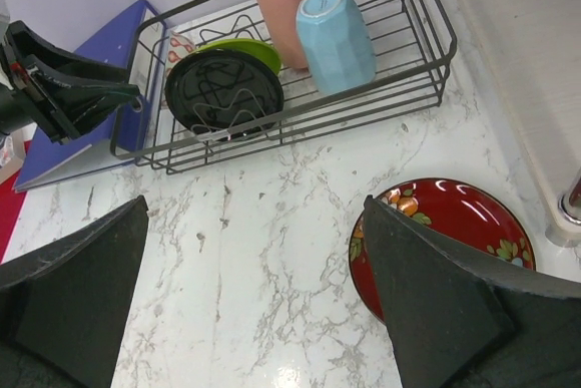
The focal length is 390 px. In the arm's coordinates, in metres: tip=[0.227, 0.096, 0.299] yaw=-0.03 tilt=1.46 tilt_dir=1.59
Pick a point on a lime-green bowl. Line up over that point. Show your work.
Lime-green bowl: pixel (256, 48)
Going straight down, the gripper lands at: (381, 329)
Gap right in the picture ≈ -0.077 m
Gap up in the picture ≈ 0.307 m
Picture right, in the arm's axes = (cos(yaw), sin(yaw)) = (cos(-0.03), sin(-0.03)) = (1.000, -0.030)
Picture up, in the arm's axes = (-sin(yaw), cos(yaw)) = (0.030, 1.000)
Move = gap right * picture right + gap up * picture up = -0.077 * (1.000, -0.030) + 0.307 * (0.030, 1.000) = (-0.068, 0.309) m
New position = tip + move = (0.227, 0.096) + (-0.068, 0.309) = (0.159, 0.405) m
Distance to move = sqrt((-0.068)^2 + 0.309^2) = 0.316 m
Lined up before moving (within 0.02 m)? 0.316 >= 0.02, so no
